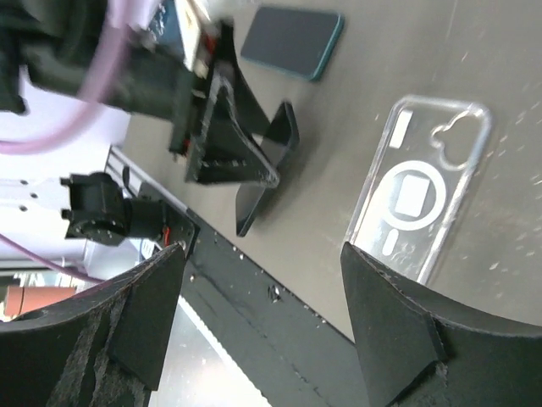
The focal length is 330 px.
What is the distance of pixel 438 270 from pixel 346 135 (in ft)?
0.479

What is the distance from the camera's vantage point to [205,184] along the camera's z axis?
285 mm

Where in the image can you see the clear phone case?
[419,203]

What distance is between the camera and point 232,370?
392mm

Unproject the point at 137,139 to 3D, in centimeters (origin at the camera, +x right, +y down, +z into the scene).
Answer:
(-26.1, -13.1, 64.8)

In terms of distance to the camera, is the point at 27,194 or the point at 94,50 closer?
the point at 94,50

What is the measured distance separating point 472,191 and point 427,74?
0.341ft

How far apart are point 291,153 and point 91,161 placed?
58.1 cm

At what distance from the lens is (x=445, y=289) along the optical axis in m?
0.247

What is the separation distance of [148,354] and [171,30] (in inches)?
22.82

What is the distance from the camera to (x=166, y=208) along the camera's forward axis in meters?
0.520

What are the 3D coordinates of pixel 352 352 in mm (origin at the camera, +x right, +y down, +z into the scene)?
(73, 129, 292)

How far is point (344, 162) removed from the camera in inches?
12.52

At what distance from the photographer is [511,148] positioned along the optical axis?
22.6 centimetres

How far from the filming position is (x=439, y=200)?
0.837 ft

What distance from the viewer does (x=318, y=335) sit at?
0.318 metres

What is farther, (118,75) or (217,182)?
(217,182)

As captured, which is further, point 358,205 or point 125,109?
point 358,205
